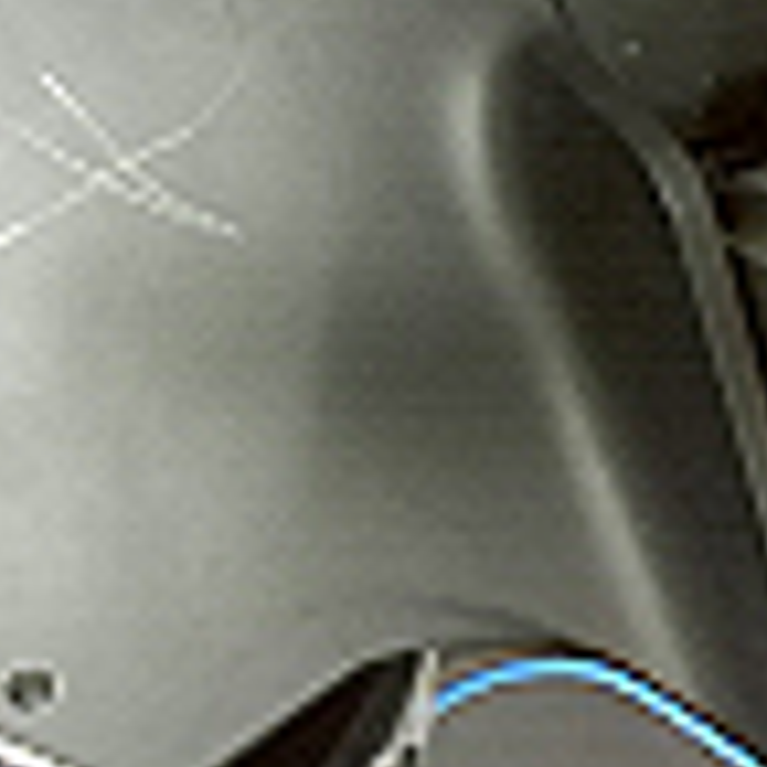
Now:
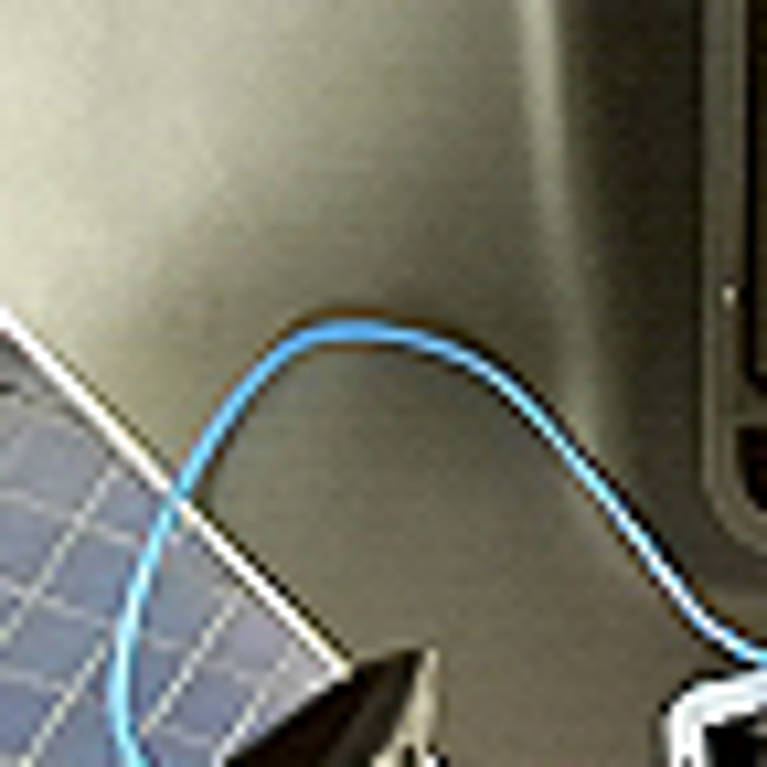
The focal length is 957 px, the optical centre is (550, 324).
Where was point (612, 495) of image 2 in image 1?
[731, 736]
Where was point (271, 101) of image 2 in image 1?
[295, 495]
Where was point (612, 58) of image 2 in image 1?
[610, 341]
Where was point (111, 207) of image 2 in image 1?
[175, 654]
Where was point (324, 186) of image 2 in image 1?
[370, 555]
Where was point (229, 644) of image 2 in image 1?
out of view
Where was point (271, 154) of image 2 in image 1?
[311, 545]
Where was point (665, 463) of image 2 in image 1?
out of view
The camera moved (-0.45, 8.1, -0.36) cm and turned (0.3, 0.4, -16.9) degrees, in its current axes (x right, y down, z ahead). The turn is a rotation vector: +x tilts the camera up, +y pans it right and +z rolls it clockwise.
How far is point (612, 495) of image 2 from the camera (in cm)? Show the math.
Match in image 1: (731, 736)
Lens distortion: small
Without the rotation = (731, 736) rotated by (-0.3, -0.4, 16.9) degrees = (596, 775)
Shift in y = 775 - 495 = 280 px
Pixels from centre = 775 - 324 = 451 px
Depth = (focal length * move down - pixels from centre * move ahead) / shift = (957 * 8.1 - 451 * (-0.36)) / 280 = (7751.7 - (-162.36)) / 280 = 7914.06 / 280 = 28.3 cm
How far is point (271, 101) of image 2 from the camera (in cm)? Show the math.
Match in image 1: (295, 495)
Lens distortion: small
Without the rotation = (295, 495) rotated by (-0.3, -0.4, 16.9) degrees = (248, 418)
Shift in y = 418 - 101 = 317 px
Pixels from centre = 418 - 324 = 94 px
Depth = (focal length * move down - pixels from centre * move ahead) / shift = (957 * 8.1 - 94 * (-0.36)) / 317 = (7751.7 - (-33.84)) / 317 = 7785.54 / 317 = 24.6 cm
